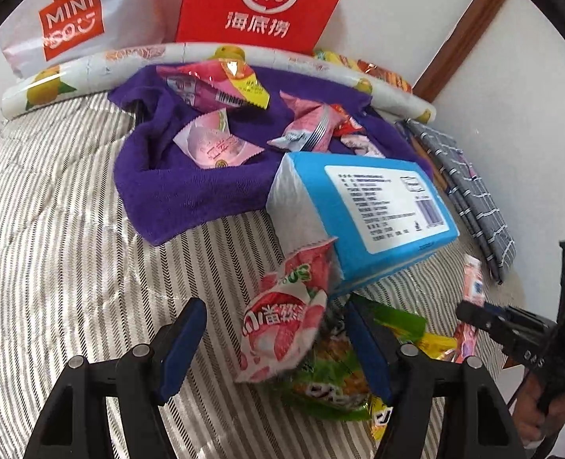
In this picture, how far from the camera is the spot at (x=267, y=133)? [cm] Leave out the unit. 24.1
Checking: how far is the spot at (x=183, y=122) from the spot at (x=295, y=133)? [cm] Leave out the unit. 11.1
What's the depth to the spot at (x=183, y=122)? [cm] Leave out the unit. 20.8
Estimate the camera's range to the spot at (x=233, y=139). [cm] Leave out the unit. 18.6
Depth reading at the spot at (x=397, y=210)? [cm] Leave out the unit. 15.5
